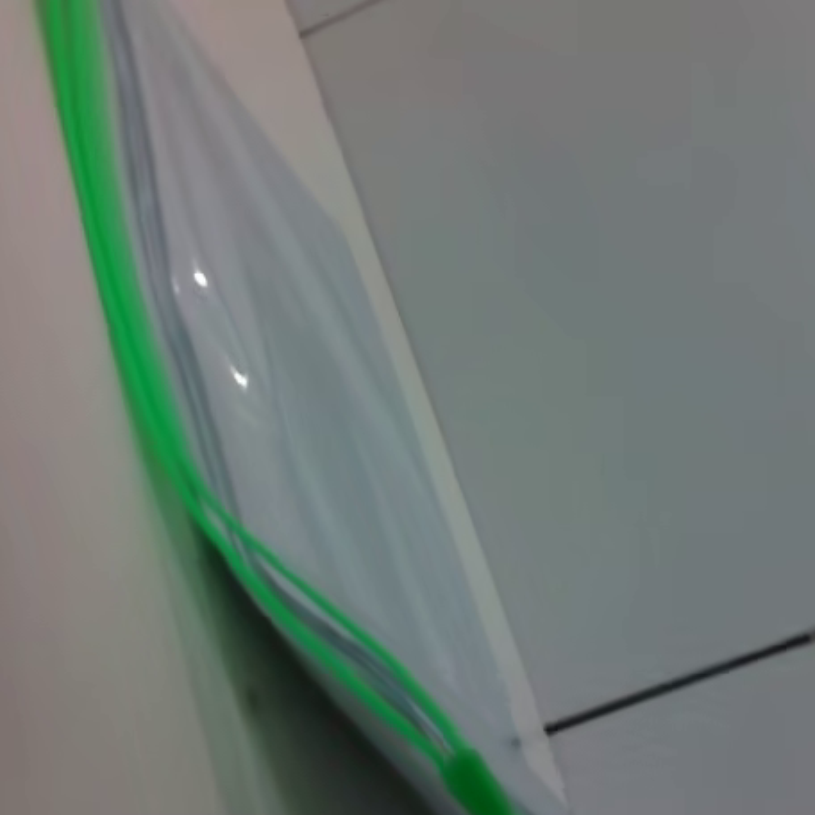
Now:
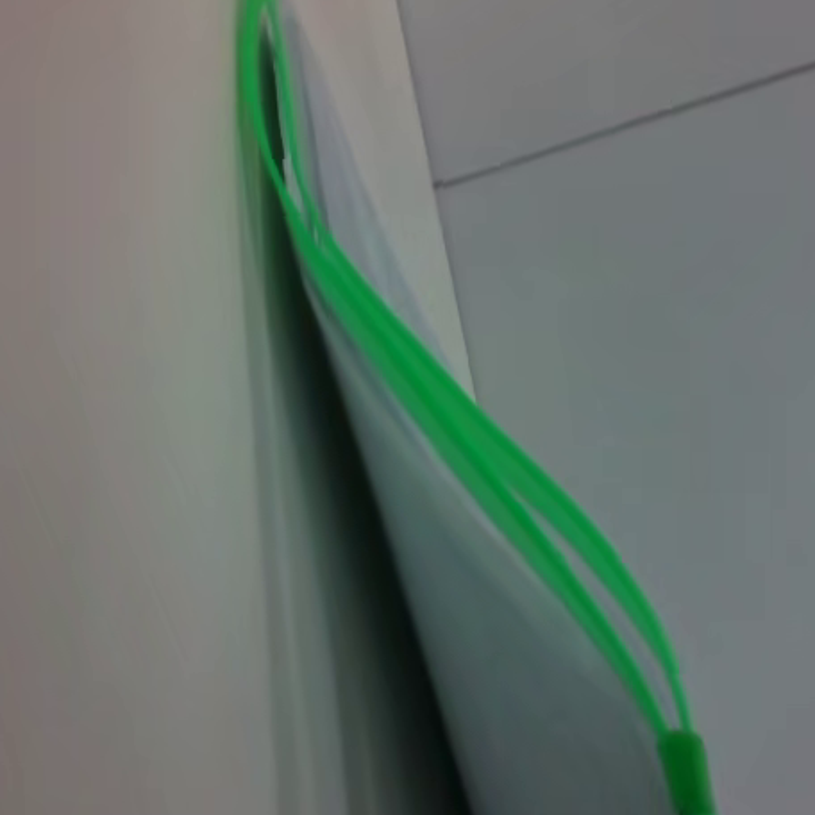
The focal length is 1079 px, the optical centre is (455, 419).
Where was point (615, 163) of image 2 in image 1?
out of view
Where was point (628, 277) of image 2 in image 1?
[510, 95]
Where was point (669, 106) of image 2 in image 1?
out of view
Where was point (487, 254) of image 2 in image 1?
[369, 91]
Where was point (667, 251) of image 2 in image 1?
[545, 62]
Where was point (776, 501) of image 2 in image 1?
[675, 292]
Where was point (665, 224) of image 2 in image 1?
[540, 35]
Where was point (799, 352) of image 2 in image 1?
[682, 145]
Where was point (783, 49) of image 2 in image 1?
out of view
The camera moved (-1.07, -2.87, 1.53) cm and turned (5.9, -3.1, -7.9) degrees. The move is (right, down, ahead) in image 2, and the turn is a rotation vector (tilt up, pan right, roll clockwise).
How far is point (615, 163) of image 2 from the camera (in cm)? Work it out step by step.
In image 1: out of view, so can't triangulate
Depth by eye ≈ 58.0 cm
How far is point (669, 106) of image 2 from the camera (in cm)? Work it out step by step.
In image 1: out of view, so can't triangulate
Depth by eye ≈ 57.6 cm
